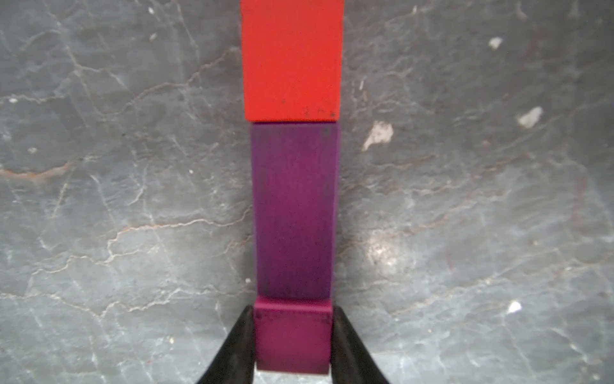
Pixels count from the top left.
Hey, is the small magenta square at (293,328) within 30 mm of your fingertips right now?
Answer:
Yes.
